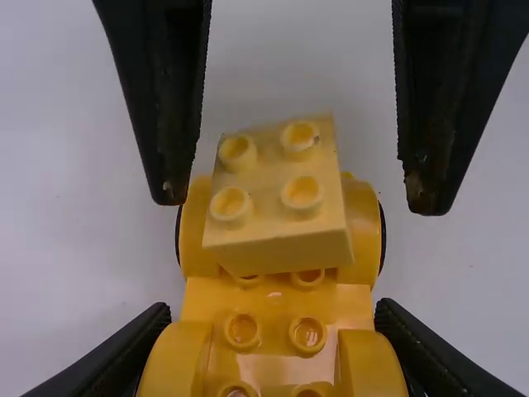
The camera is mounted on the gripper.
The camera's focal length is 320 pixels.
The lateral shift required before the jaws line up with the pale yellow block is 0.1 centimetres to the right.
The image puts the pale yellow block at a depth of 7.8 centimetres.
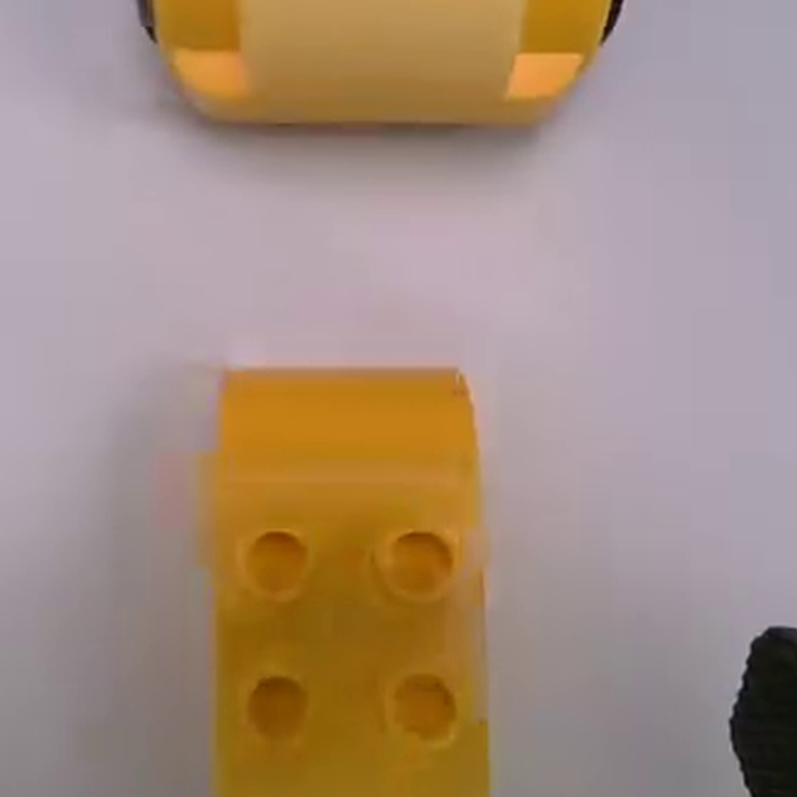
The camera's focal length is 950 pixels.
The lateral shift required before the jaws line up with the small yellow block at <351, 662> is 0.7 centimetres to the right.
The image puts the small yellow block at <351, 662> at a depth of 10.7 centimetres.
